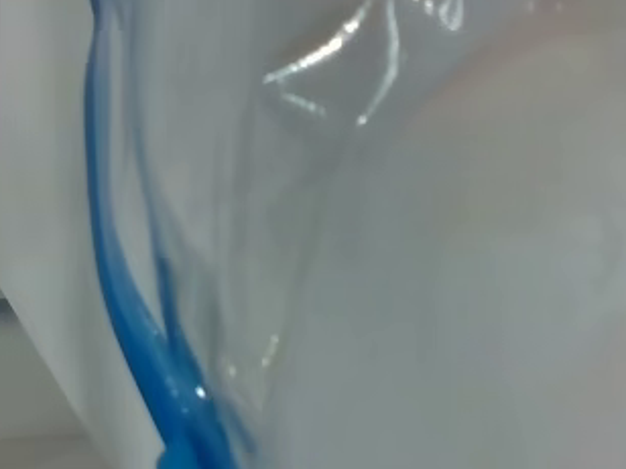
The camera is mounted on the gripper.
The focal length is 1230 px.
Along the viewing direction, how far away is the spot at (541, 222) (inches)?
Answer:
11.9
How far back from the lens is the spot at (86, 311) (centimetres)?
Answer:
60.3
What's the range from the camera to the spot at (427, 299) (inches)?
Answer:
13.2
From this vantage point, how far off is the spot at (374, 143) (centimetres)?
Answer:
35.7
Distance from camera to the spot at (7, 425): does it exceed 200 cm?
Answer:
No.
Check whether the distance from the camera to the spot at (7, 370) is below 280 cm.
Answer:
Yes.
